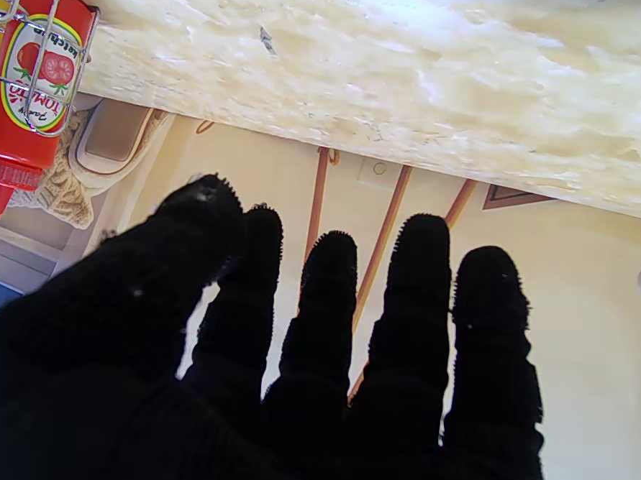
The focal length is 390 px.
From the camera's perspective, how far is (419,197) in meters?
0.466

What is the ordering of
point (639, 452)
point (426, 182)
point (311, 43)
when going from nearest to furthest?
1. point (311, 43)
2. point (639, 452)
3. point (426, 182)

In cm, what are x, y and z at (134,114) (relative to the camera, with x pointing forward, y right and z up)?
(55.4, -27.3, 18.4)

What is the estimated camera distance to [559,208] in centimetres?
42.1

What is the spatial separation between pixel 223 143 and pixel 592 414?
1.634ft

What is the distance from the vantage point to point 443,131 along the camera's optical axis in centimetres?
31.3

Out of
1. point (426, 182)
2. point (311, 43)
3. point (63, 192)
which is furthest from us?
point (63, 192)

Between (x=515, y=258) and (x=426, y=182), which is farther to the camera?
(x=426, y=182)

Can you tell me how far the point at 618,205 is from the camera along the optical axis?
36.9cm

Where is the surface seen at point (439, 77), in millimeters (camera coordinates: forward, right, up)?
(229, 65, 90)

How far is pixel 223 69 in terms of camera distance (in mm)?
309

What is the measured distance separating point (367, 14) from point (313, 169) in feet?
1.036

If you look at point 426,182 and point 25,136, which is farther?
point 426,182

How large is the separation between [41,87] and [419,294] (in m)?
0.268

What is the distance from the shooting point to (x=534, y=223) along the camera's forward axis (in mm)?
425

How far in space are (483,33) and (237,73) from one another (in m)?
0.195

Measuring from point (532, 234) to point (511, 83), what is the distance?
0.819 feet

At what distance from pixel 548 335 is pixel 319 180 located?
0.294 m

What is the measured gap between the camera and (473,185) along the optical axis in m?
0.450

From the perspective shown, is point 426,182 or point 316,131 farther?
point 426,182

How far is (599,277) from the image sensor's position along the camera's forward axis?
39.6 centimetres

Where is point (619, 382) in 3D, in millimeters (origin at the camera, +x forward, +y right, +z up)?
(371, 263, -127)

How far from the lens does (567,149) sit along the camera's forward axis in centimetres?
27.9
